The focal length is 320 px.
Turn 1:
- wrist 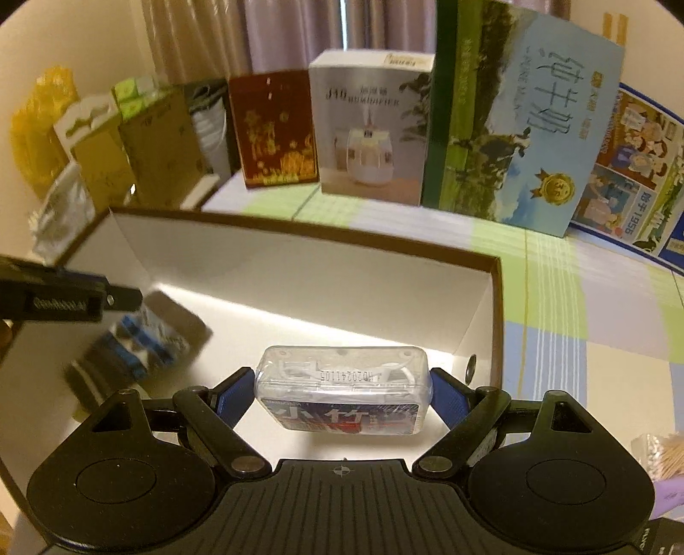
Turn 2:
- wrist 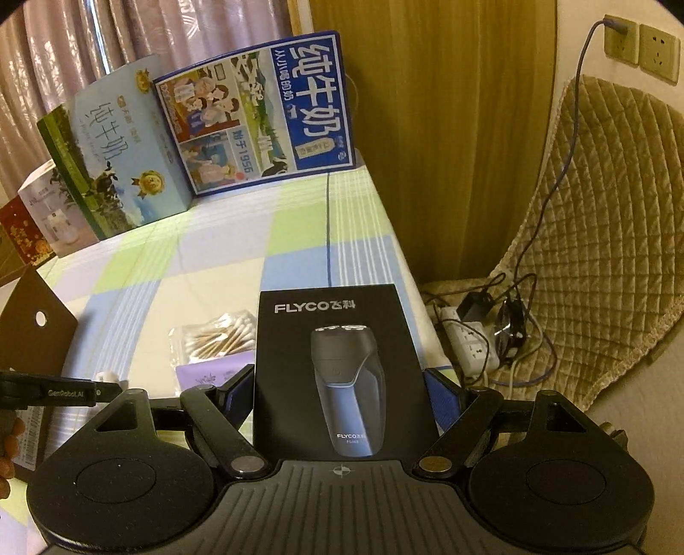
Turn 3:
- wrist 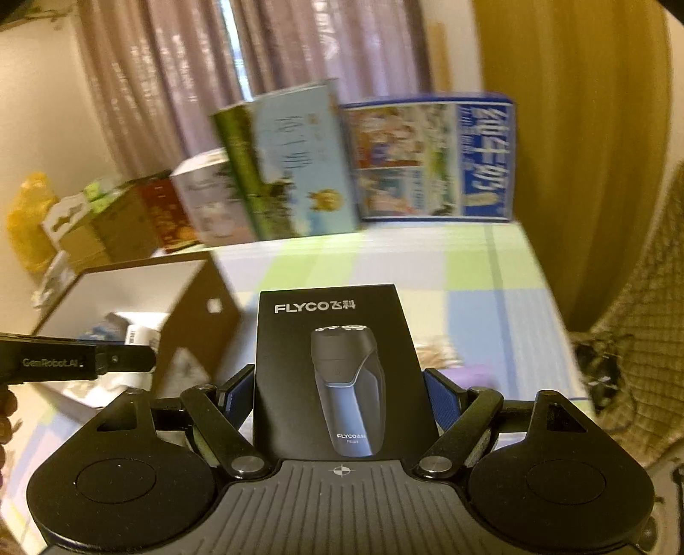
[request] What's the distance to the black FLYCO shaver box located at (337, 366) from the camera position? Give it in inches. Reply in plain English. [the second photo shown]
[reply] The black FLYCO shaver box located at (337, 366) is at a depth of 5.0 in.
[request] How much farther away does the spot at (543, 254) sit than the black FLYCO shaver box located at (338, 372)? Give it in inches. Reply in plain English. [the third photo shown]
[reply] Along the depth axis, the spot at (543, 254) lies beyond the black FLYCO shaver box located at (338, 372) by 20.9 in.
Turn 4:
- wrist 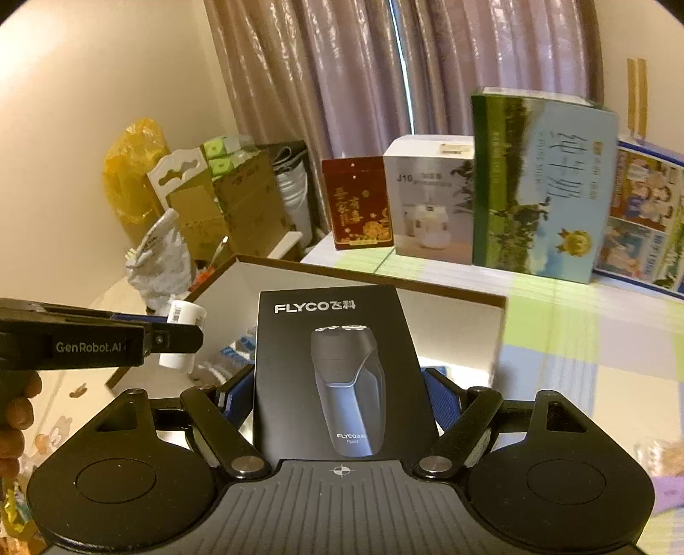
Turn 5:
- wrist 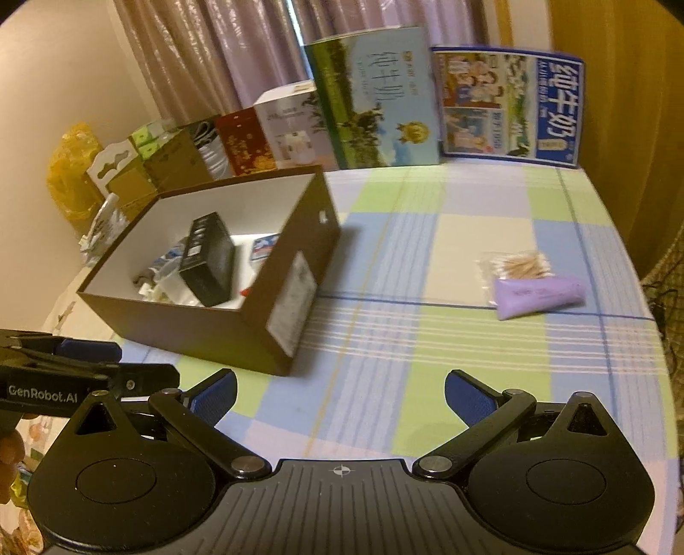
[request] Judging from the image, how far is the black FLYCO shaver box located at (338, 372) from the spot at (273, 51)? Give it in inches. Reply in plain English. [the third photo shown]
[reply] Measured in 3D, the distance from the black FLYCO shaver box located at (338, 372) to the spot at (273, 51) is 57.6 in.
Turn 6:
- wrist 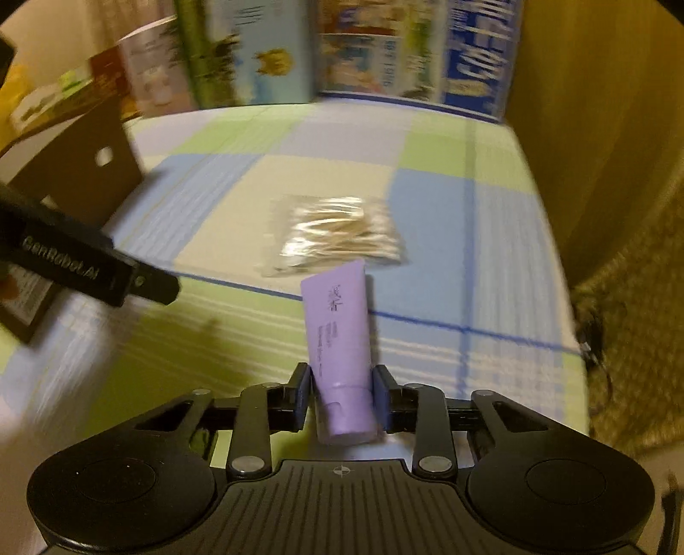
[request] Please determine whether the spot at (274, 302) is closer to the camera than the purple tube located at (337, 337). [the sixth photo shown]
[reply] no
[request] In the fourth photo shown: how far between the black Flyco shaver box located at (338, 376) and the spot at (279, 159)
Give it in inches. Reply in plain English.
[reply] From the black Flyco shaver box located at (338, 376) to the spot at (279, 159) it is 55.0 in.
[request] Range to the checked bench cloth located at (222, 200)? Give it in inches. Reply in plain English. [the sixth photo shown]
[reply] Along the camera's viewing axis, the checked bench cloth located at (222, 200) is 10.8 in out.
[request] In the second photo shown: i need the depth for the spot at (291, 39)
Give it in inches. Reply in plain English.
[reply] The distance from the camera to the spot at (291, 39) is 12.8 in.
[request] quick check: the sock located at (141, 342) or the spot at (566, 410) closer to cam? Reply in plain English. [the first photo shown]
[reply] Depth-wise, of the sock located at (141, 342) and the spot at (566, 410), the nearer is the spot at (566, 410).
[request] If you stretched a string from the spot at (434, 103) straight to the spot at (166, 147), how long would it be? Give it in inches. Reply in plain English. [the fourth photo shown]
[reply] The segment joining the spot at (434, 103) and the spot at (166, 147) has a length of 46.3 in.
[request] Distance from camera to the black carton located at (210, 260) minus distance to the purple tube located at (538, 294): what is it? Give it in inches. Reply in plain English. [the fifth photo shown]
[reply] Along the depth axis, the black carton located at (210, 260) lies beyond the purple tube located at (538, 294) by 3.7 in.
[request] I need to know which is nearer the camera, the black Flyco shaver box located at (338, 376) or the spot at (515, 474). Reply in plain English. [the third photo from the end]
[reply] From the camera's viewpoint, the closer of the black Flyco shaver box located at (338, 376) and the spot at (515, 474) is the spot at (515, 474).
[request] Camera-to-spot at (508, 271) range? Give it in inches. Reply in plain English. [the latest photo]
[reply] The image puts the spot at (508, 271) at a depth of 8.5 in.
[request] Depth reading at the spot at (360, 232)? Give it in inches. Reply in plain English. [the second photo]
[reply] The range from the camera to the spot at (360, 232) is 14.7 in.
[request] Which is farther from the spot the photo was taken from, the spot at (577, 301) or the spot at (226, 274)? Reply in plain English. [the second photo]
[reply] Between the spot at (577, 301) and the spot at (226, 274), the more distant from the lens is the spot at (577, 301).
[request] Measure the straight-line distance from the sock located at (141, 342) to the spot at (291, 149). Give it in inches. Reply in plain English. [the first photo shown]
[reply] The actual distance between the sock located at (141, 342) and the spot at (291, 149) is close to 11.7 in.
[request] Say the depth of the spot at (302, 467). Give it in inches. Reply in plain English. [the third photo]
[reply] Relative to the camera, the spot at (302, 467) sits at a depth of 2.2 in.
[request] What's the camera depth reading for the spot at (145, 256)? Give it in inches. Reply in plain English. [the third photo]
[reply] By my estimate, the spot at (145, 256) is 49.6 in from the camera.
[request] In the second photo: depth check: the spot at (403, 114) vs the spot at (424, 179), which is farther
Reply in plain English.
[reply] Of the spot at (403, 114) and the spot at (424, 179), the one sitting further away is the spot at (424, 179).
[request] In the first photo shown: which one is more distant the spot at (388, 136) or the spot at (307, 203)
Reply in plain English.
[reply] Of the pair the spot at (388, 136) and the spot at (307, 203), the one farther out is the spot at (307, 203).
